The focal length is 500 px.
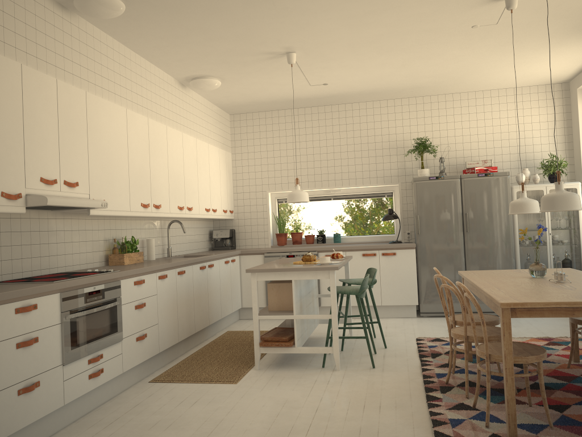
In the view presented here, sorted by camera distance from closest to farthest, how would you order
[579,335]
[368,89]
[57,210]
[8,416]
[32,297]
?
[8,416] < [32,297] < [57,210] < [579,335] < [368,89]

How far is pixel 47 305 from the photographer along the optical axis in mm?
3014

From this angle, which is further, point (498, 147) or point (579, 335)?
point (498, 147)

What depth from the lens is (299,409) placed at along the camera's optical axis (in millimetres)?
3321

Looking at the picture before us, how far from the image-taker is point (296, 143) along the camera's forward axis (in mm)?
7183

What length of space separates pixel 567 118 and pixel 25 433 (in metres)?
6.69

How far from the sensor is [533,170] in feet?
21.5

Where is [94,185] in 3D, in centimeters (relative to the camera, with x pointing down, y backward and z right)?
(-23, -394, -153)

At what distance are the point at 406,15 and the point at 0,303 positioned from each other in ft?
11.7

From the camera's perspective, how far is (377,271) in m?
6.37

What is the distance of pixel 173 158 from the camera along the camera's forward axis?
5.38 meters

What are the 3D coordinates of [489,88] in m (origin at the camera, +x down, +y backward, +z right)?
(-1.65, -6.59, 2.59)

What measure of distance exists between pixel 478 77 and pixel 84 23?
4.39m

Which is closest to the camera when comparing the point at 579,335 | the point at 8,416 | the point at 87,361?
the point at 8,416

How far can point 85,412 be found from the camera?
341cm

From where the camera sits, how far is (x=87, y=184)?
3.85 meters

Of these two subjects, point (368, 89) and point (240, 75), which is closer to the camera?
point (240, 75)

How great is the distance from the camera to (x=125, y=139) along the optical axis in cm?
443

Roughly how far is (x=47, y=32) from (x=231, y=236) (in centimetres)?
407

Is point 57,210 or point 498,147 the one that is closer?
point 57,210

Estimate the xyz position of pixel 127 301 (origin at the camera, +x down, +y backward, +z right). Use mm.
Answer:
(670, -3906, -1266)

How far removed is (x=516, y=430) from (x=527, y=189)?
4107 mm

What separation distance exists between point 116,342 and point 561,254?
5116 millimetres
